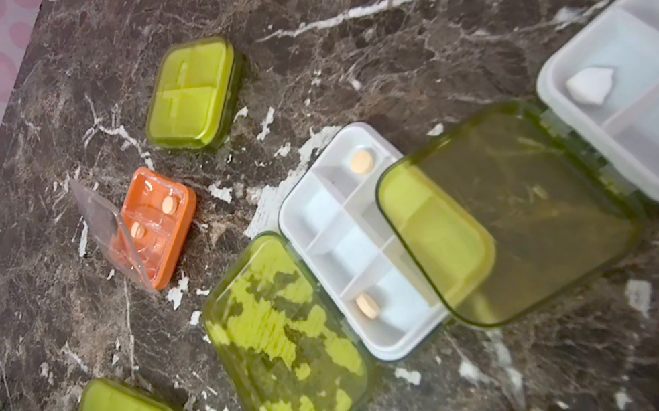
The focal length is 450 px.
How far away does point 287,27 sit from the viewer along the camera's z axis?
28.7cm

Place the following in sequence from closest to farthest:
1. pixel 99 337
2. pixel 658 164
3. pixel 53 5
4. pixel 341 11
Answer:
pixel 658 164 → pixel 341 11 → pixel 99 337 → pixel 53 5

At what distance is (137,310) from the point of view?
30.2cm

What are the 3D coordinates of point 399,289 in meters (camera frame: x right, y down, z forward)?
(0.027, 0.033, 0.196)

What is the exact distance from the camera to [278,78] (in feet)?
0.924

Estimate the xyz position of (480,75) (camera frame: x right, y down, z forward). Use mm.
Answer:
(65, -54, 220)

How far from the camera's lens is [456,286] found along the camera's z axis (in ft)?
0.595

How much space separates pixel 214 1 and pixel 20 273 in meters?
0.314

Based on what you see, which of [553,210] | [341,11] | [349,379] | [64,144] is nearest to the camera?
[553,210]

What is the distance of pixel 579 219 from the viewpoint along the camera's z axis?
18.8 centimetres

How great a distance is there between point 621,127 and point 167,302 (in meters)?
0.251

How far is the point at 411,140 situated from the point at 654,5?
0.094 m

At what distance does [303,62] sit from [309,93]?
0.021m

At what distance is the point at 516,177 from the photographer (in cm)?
20.1

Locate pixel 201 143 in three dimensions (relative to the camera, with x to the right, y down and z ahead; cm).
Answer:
(-8.4, -3.7, 28.2)

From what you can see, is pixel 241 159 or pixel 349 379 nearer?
pixel 349 379

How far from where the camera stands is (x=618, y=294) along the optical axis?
0.583ft

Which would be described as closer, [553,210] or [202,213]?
[553,210]

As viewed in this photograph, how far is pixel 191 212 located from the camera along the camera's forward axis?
0.918ft

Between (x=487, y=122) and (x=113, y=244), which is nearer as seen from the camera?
(x=487, y=122)

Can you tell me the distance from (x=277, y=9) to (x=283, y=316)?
0.601ft

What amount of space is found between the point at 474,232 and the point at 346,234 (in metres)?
0.055

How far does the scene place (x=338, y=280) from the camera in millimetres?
213
